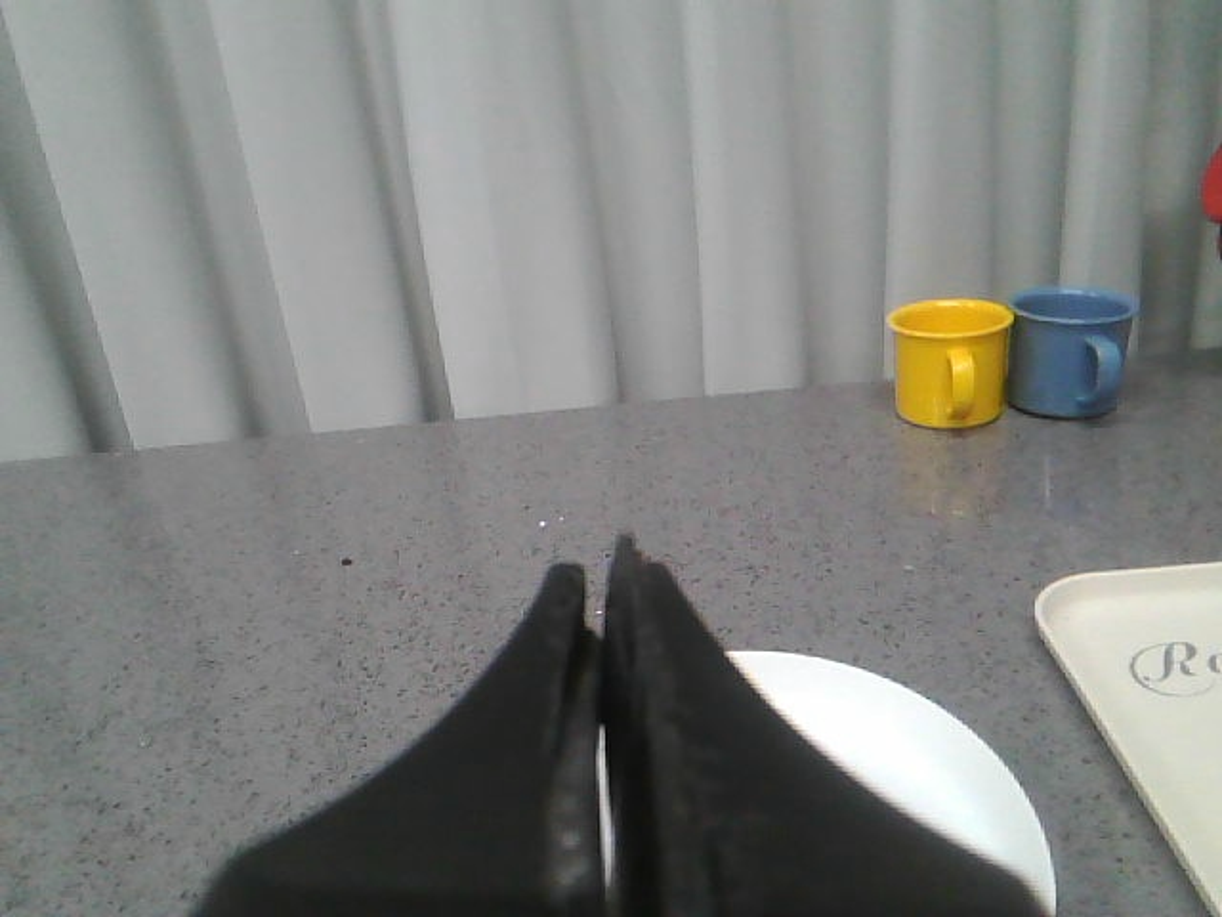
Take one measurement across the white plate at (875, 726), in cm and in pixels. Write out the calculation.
Real size ≈ 12.5 cm
Opposite edges: (767, 652), (1049, 848)
Size in pixels = √((1049 - 767)² + (848 - 652)²) = 343 px
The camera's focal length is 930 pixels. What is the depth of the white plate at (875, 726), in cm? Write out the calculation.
Depth = focal length · real size / size in pixels = 930 · 12.5 / 343 = 33.9 cm
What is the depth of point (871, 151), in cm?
65.2
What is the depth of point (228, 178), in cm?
67.5
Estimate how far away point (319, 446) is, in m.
0.71
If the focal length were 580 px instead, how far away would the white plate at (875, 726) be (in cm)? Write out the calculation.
Depth = focal length · real size / size in pixels = 580 · 12.5 / 343 = 21.1 cm
